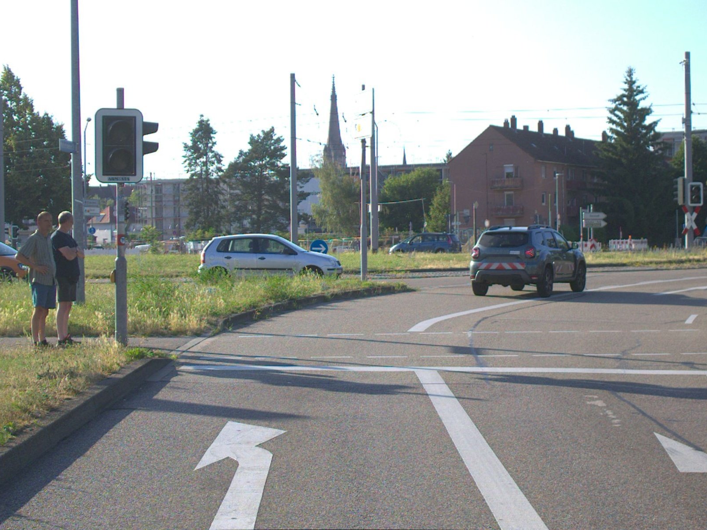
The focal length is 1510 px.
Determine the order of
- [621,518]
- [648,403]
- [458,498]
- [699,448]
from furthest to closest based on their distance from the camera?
1. [648,403]
2. [699,448]
3. [458,498]
4. [621,518]

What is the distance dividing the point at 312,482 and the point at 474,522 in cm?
161

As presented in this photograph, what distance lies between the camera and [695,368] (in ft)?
58.0

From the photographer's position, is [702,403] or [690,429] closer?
[690,429]

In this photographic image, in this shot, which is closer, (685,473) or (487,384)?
(685,473)

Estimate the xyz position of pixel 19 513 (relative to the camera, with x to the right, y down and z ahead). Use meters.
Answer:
(-1.80, 1.33, 8.16)

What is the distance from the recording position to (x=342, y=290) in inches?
1305

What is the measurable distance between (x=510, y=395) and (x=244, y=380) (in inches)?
116

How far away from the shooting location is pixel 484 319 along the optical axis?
26315mm

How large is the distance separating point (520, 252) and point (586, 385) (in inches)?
739

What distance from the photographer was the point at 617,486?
9402 millimetres

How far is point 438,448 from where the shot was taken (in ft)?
35.9

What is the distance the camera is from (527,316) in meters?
27.5

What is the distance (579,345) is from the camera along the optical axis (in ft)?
68.4

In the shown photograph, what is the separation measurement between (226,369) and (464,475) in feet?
24.8

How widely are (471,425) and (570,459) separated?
1880mm

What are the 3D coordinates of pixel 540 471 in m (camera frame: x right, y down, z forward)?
(1.23, 1.34, 9.95)

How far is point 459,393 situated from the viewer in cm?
1458

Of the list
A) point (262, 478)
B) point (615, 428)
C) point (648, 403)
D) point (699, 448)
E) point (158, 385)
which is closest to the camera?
point (262, 478)

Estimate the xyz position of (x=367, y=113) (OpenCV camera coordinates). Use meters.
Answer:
(0.35, -3.80, 38.14)

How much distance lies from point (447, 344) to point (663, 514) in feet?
40.4

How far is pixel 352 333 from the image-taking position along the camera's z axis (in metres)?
23.0

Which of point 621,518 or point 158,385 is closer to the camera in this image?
point 621,518
